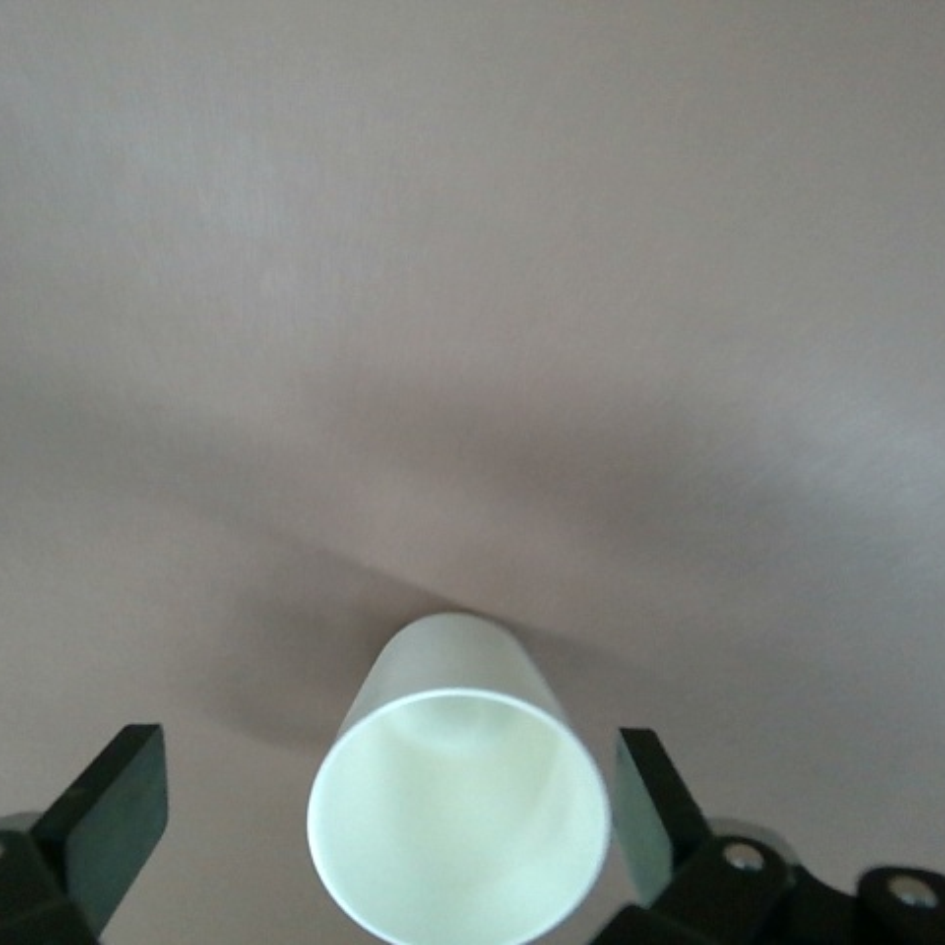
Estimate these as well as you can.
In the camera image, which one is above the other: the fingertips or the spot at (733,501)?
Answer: The spot at (733,501) appears above the fingertips in the camera image.
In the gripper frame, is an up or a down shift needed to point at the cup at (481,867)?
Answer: Go down.
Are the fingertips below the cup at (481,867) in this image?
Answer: No.
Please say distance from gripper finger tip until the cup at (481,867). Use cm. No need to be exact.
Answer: About 7 cm straight-line.
